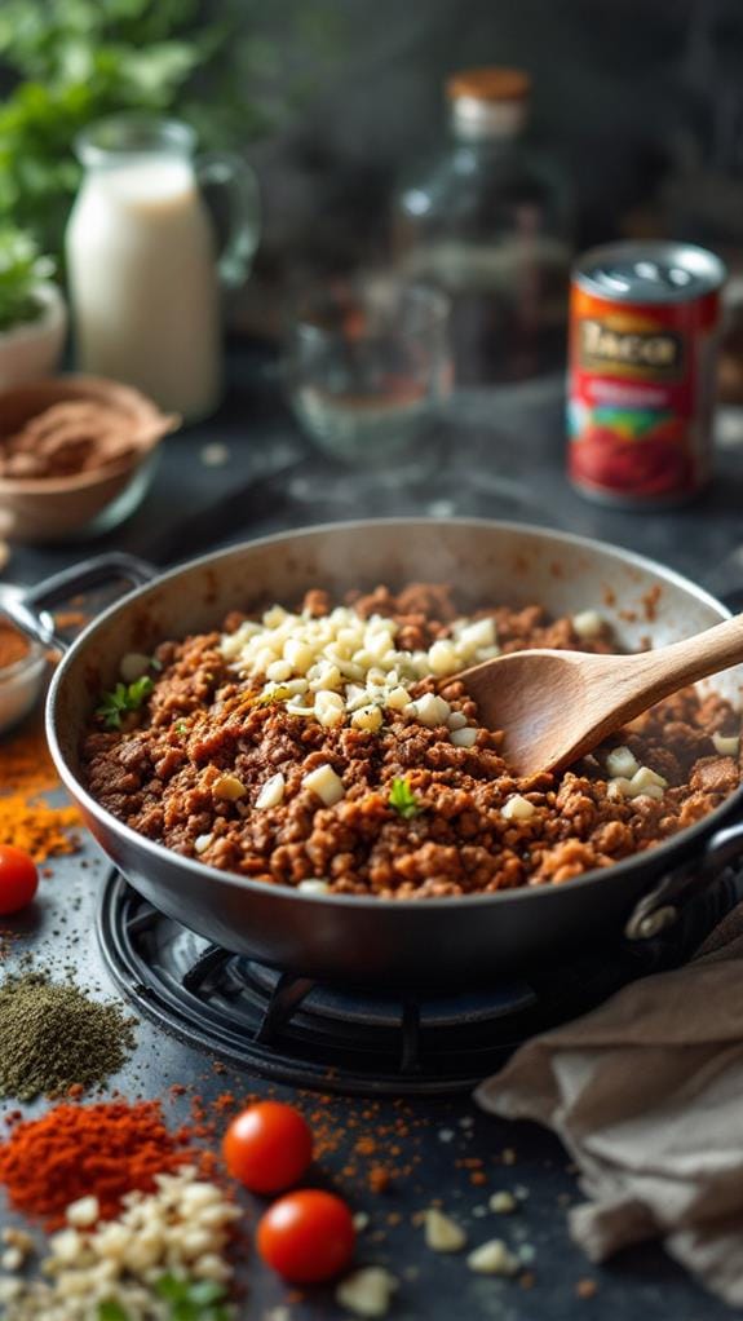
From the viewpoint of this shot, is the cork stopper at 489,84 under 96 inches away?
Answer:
Yes
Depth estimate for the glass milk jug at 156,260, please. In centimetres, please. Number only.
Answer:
117.1
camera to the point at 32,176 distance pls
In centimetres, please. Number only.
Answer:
121.4
